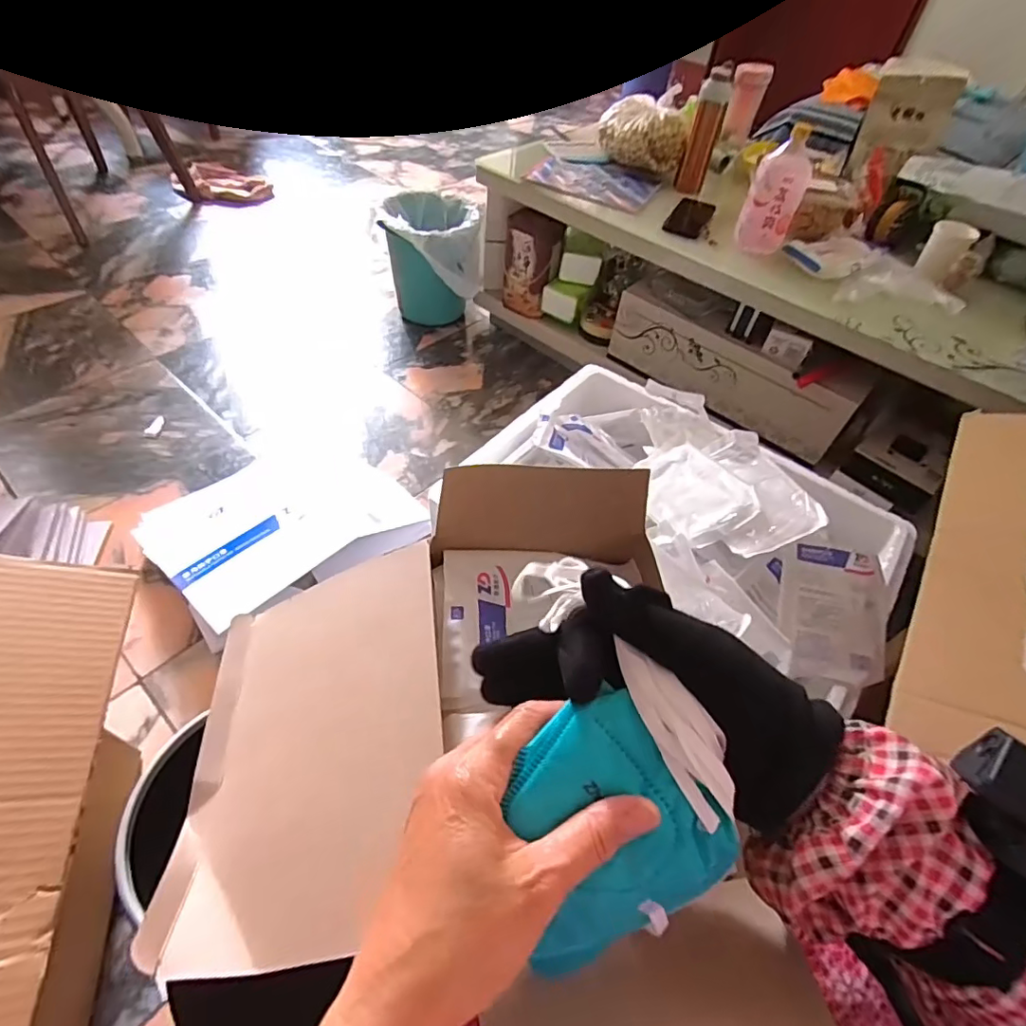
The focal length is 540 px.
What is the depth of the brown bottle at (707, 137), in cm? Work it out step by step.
Endpoints: (725, 63), (686, 196)
Physical size ≈ 30.0 cm
Size in pixels = √((725 - 686)² + (196 - 63)²) = 139 px
Distance = focal length · physical size / size in pixels = 540 · 30.0 / 139 = 116.5 cm
